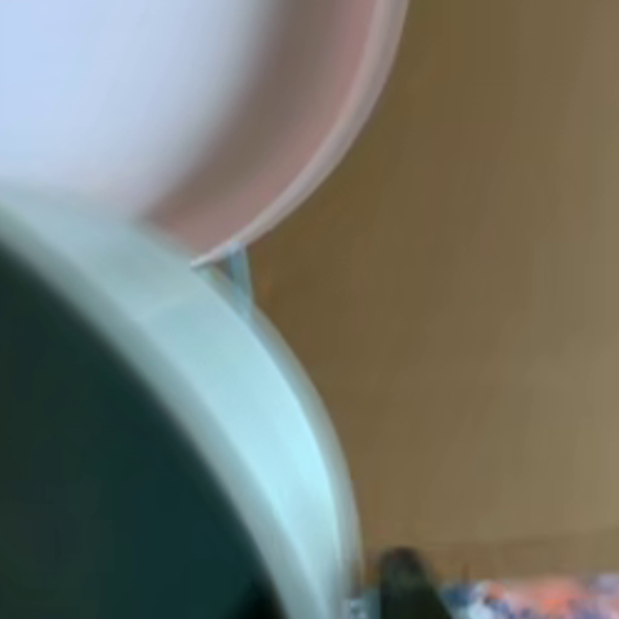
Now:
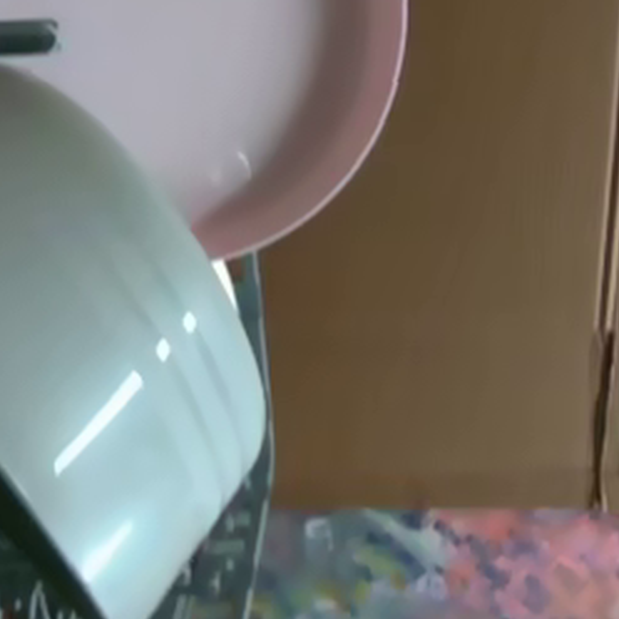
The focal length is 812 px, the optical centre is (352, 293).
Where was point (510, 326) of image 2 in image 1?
[555, 364]
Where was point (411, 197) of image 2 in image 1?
[429, 224]
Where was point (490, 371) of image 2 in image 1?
[536, 418]
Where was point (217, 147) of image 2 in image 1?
[136, 127]
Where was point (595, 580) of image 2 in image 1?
out of view
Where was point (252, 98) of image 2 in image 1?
[182, 52]
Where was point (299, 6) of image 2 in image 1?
out of view
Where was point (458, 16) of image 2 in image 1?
[468, 13]
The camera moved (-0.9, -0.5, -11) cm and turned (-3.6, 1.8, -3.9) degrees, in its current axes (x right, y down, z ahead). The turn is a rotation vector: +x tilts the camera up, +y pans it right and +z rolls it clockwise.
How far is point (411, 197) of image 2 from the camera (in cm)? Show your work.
Match in image 1: (429, 224)
Lens distortion: small
Without the rotation = (429, 224) rotated by (3.6, -1.8, 3.9) degrees = (410, 177)
Disparity in y = 177 - 197 = -20 px
Pixels from centre = 177 - 293 = -116 px
Depth = (focal length * move down - pixels from centre * move ahead) / disparity = (812 * (-0.5) - (-116) * (-11)) / (-20) = (-406 - 1276) / (-20) = -1682 / (-20) = 84.1 cm
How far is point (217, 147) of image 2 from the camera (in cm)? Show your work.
Match in image 1: (136, 127)
Lens distortion: small
Without the rotation = (136, 127) rotated by (3.6, -1.8, 3.9) degrees = (119, 56)
Disparity in x = 119 - 217 = -98 px
Pixels from centre = 119 - 352 = -233 px
Depth = (focal length * move right - pixels from centre * move ahead) / disparity = (812 * (-0.9) - (-233) * (-11)) / (-98) = (-730.8 - 2563) / (-98) = -3293.8 / (-98) = 33.6 cm
